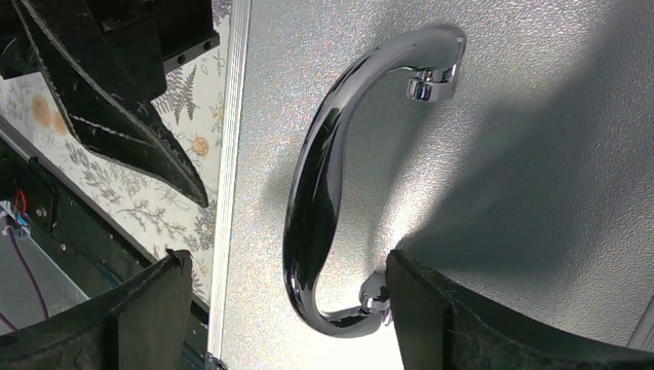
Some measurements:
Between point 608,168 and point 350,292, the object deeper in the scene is point 350,292.
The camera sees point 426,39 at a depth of thirteen centimetres.
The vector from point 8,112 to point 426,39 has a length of sixty-two centimetres.
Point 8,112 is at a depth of fifty-six centimetres.
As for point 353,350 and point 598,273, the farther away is point 353,350.
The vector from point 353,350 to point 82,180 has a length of forty-six centimetres.
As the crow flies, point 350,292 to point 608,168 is nine centimetres.
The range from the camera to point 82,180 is fifty-one centimetres.
